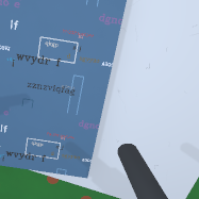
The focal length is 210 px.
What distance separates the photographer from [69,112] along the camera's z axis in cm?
24.3

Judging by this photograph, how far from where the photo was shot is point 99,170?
0.946ft

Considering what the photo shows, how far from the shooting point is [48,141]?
9.82 inches

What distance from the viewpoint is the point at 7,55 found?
21.1cm
